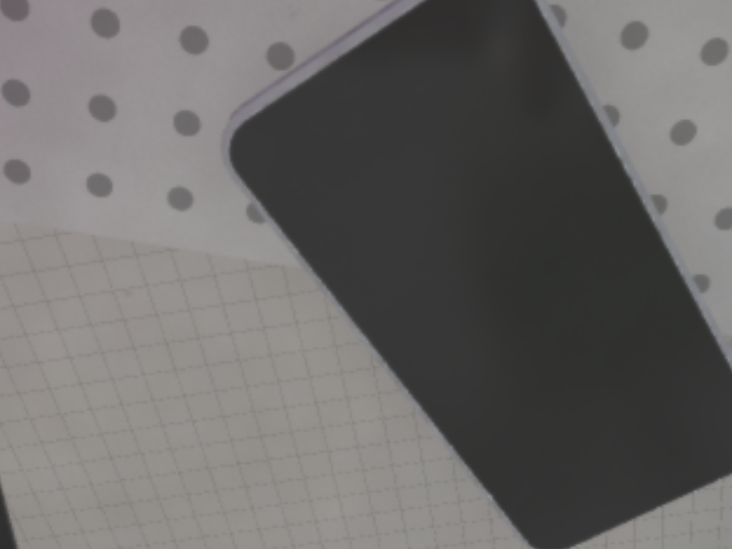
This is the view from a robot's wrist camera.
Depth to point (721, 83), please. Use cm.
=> Approximately 18.9 cm.
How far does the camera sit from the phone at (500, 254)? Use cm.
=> 19.9 cm from the camera.
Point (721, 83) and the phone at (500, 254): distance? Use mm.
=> roughly 60 mm
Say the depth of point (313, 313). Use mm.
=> Close to 216 mm.
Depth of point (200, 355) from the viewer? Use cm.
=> It's roughly 22.2 cm from the lens.
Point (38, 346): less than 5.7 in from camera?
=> Nope
